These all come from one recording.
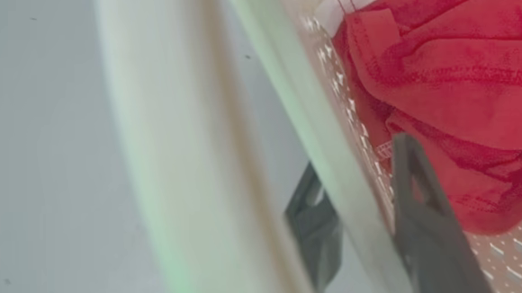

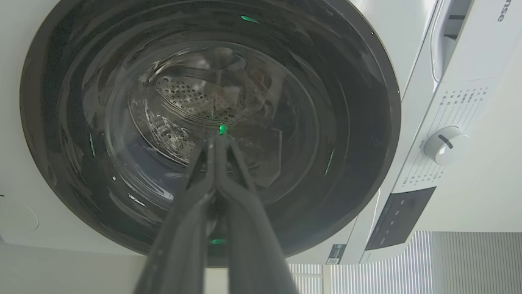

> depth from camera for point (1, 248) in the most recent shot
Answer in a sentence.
Point (1, 248) in the most recent shot has a depth from the camera of 57 cm.
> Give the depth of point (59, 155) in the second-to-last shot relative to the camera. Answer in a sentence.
Relative to the camera, point (59, 155) in the second-to-last shot sits at a depth of 25 cm.
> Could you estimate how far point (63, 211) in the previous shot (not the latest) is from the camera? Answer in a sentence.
The camera sees point (63, 211) in the previous shot (not the latest) at a depth of 26 cm.
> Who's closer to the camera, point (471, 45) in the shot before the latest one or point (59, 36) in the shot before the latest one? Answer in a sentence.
Looking at point (471, 45) in the shot before the latest one and point (59, 36) in the shot before the latest one, what sits nearer the lens is point (471, 45) in the shot before the latest one.
